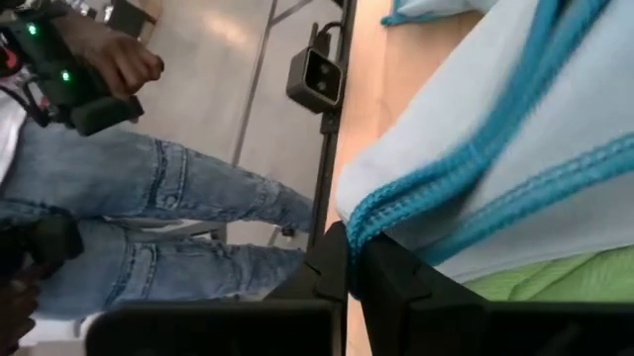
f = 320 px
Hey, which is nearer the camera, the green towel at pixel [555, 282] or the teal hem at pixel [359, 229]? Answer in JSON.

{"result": "teal hem"}

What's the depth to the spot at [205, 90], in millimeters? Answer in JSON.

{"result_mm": 2895}

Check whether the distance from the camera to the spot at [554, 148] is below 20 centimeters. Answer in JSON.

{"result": true}

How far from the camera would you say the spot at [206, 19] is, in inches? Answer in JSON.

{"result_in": 134}

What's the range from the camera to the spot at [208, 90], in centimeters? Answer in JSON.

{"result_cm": 284}

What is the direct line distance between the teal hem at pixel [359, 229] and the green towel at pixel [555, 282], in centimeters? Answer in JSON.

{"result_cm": 13}

